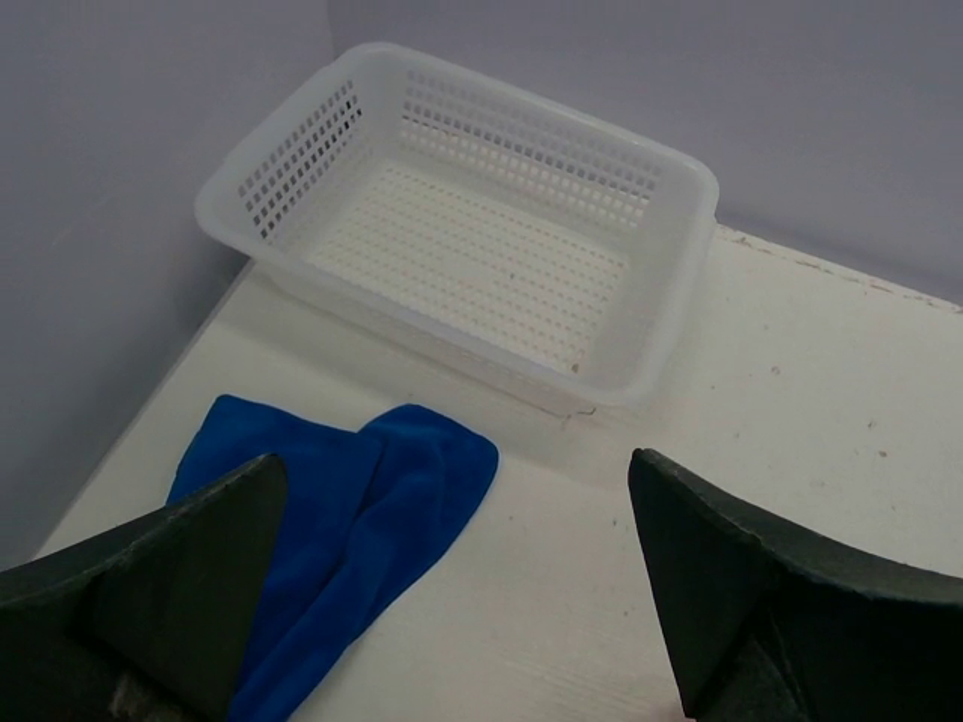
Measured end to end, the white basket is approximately 35.0 centimeters.
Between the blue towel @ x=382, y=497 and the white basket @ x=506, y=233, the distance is 28.7 centimeters.
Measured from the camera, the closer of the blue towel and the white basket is the blue towel.
